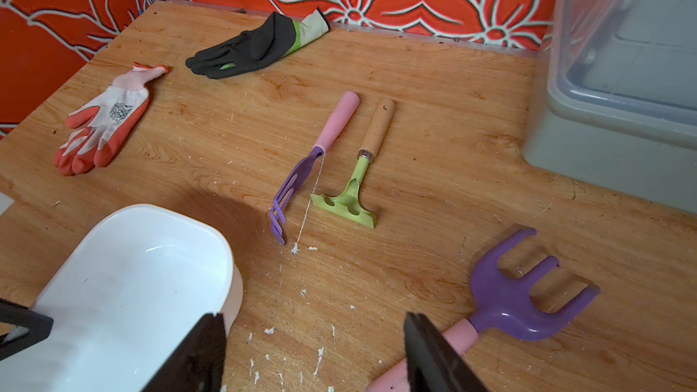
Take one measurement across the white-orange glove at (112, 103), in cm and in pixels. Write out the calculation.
Actual size ≈ 21.2 cm
Edges: (65, 175), (140, 63)
Apparent size = √((140 - 65)² + (175 - 63)²) = 135 px
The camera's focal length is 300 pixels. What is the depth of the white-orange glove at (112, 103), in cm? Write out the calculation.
Depth = focal length × actual size / apparent size = 300 × 21.2 / 135 = 47.1 cm
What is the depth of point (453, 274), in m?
0.294
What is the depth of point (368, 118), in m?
0.416
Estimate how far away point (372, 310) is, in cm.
28.7
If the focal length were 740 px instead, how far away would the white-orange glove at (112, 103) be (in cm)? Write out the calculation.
Depth = focal length × actual size / apparent size = 740 × 21.2 / 135 = 116.2 cm
